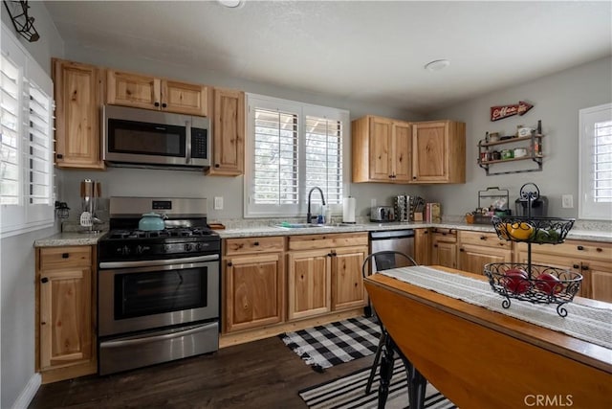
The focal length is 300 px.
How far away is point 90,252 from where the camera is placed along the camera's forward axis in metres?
2.07

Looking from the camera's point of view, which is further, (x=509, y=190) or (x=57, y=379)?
(x=509, y=190)

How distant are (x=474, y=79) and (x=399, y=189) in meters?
1.61

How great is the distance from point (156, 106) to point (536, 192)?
3819 millimetres

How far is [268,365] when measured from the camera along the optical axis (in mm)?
2223

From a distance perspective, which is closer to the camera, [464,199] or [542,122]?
[542,122]

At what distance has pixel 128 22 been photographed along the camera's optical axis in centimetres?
224

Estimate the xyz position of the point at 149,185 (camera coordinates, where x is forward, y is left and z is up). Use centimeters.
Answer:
(278, 144, 18)

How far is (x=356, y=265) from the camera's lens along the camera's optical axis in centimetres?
312

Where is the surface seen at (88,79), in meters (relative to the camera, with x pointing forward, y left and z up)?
(2.32, 1.67, 0.95)

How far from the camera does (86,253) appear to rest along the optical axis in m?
2.05

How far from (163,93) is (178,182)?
81 centimetres

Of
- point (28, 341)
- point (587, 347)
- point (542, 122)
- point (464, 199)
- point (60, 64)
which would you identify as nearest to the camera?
point (587, 347)

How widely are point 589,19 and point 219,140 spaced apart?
2.99 meters

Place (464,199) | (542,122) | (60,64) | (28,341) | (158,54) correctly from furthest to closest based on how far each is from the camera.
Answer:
(464,199) → (542,122) → (158,54) → (60,64) → (28,341)

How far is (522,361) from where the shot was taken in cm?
86

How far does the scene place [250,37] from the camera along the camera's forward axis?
244 cm

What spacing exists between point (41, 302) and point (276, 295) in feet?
5.38

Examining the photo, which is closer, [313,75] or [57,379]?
[57,379]

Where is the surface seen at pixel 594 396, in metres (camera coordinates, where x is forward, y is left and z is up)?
(0.72, -0.69, -0.46)

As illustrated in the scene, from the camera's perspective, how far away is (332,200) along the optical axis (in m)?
3.77

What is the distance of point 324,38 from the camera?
2453 millimetres

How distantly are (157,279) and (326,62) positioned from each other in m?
2.38
